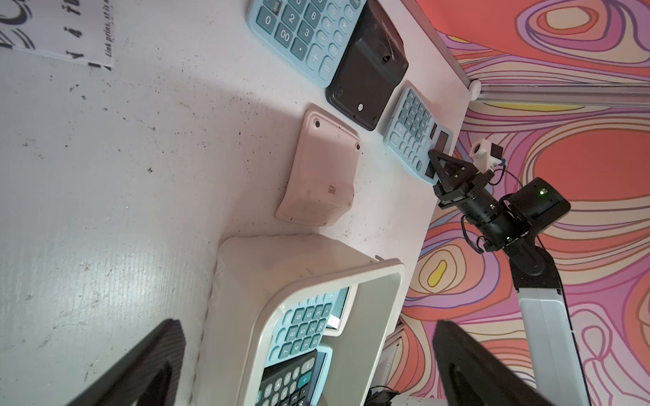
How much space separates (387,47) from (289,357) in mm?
402

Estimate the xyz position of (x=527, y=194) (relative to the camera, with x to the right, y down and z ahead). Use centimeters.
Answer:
(35.5, -1.5, 42.7)

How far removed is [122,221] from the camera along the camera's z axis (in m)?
0.212

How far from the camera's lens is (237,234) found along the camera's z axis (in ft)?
0.970

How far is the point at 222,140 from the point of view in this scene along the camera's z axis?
9.81 inches

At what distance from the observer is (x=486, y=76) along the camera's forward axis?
621mm

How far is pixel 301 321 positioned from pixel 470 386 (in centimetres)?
23.7

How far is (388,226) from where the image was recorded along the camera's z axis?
1.801ft

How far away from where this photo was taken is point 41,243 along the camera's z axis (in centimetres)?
18.1

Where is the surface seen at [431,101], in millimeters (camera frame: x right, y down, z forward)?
(229, -205, 519)

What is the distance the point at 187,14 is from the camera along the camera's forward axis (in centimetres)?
20.0

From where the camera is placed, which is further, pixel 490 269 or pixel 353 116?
pixel 490 269

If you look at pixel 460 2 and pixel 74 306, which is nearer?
pixel 74 306

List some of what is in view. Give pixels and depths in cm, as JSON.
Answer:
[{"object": "newspaper", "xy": [51, 21], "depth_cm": 12.8}, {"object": "large blue calculator", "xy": [307, 29], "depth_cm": 25.9}]

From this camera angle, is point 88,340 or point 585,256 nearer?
point 88,340

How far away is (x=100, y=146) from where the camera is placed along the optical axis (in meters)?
0.187

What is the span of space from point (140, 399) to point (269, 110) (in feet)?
0.850

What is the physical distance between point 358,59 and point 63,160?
0.313m
